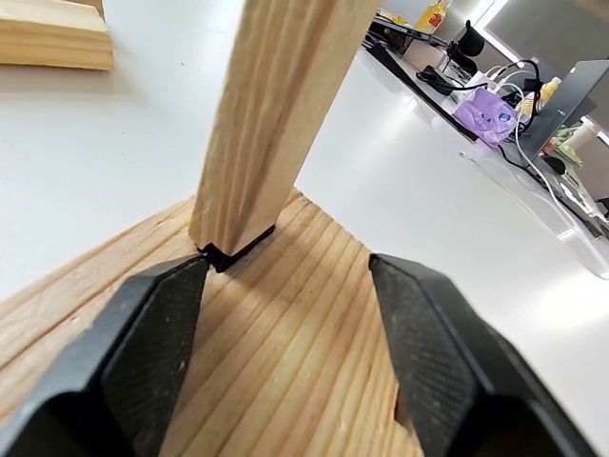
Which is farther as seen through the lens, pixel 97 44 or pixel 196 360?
pixel 97 44

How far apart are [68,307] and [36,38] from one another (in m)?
0.148

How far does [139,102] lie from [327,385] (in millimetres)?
180

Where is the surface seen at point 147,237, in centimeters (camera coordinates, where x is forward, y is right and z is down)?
(11.1, -5.6, -0.3)

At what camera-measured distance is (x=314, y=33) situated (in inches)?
2.67

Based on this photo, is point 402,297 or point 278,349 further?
point 278,349

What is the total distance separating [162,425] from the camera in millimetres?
67

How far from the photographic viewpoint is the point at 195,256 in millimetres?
91

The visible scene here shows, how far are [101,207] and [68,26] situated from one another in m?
0.112

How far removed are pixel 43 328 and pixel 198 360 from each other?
42mm

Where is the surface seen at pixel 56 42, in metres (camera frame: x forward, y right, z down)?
(0.147, -0.124, -0.105)

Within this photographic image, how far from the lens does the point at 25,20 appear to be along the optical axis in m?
0.134

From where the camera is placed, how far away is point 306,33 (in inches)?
2.66

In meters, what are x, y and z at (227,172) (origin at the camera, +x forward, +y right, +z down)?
(0.090, -0.021, -0.023)

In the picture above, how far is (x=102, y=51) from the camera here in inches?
6.35

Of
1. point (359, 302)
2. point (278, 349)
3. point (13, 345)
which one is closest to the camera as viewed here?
point (13, 345)

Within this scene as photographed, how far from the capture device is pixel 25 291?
83mm

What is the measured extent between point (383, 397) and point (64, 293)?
0.115m

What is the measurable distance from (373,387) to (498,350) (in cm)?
6.8

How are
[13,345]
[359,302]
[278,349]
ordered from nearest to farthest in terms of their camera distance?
1. [13,345]
2. [278,349]
3. [359,302]

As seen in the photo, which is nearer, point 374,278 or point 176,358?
point 176,358

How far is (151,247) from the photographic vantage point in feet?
0.356

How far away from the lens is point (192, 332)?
0.279 feet
